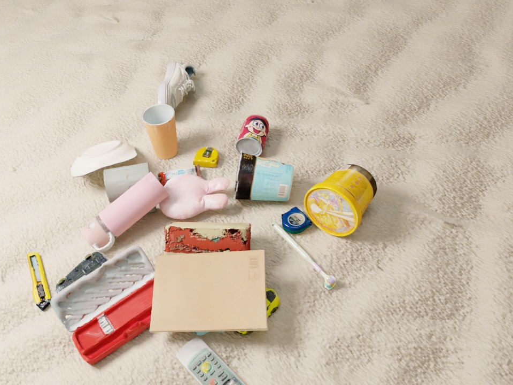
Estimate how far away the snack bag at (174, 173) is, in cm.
116.0
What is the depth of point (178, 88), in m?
1.304
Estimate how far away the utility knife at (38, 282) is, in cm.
102.1
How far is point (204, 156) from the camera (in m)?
1.177
